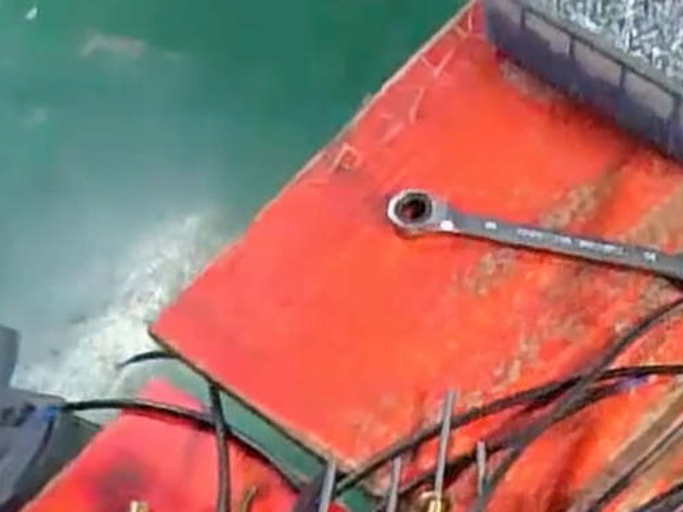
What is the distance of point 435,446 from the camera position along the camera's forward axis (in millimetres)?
388

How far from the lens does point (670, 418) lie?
1.224 feet

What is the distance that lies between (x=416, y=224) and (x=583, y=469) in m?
0.131

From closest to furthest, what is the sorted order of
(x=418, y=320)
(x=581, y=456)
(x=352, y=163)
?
(x=581, y=456) → (x=418, y=320) → (x=352, y=163)

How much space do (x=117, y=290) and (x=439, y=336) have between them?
0.991 m

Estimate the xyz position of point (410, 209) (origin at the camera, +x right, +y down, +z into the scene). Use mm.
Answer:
(32, -21, 442)

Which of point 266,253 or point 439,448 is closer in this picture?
point 439,448

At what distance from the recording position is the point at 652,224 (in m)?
0.421

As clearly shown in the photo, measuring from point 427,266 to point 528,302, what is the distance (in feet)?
0.161

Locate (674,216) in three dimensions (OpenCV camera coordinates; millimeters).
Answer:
(149, -18, 421)

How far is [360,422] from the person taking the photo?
15.76 inches

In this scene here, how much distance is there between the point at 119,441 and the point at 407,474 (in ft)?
0.388

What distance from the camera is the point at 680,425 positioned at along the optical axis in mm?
371

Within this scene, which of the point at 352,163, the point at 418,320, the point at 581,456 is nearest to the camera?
the point at 581,456

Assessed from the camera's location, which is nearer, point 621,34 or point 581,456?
point 581,456

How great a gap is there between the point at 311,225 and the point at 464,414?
0.118m

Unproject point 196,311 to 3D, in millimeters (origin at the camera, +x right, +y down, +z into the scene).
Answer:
(-59, 24, 440)

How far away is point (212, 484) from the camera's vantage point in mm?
410

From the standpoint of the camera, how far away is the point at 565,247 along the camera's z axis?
1.375 feet

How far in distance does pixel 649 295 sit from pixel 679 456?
72 millimetres

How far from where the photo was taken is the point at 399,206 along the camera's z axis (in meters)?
0.445

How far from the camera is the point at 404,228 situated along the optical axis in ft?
1.440
